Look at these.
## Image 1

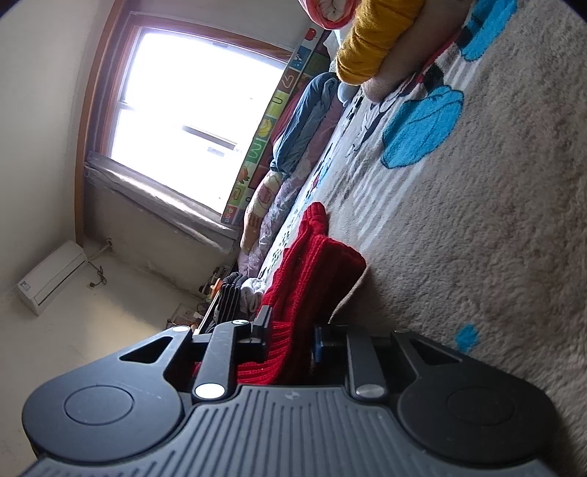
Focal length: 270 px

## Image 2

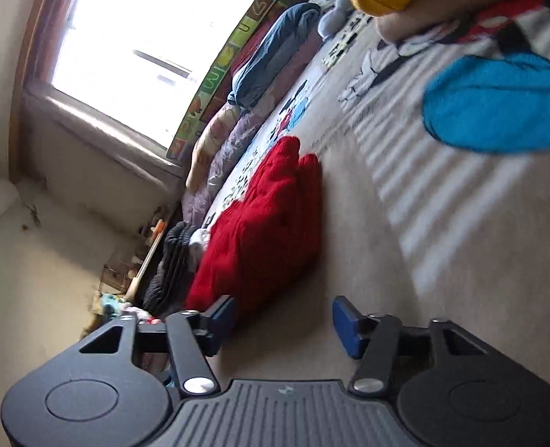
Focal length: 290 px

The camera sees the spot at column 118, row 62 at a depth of 156.1cm.
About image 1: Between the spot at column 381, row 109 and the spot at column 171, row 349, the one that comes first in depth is the spot at column 171, row 349.
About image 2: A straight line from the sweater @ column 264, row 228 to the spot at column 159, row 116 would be 192.7cm long.
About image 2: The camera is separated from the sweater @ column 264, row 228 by 20.7cm.
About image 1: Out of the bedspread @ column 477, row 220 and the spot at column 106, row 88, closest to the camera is the bedspread @ column 477, row 220.
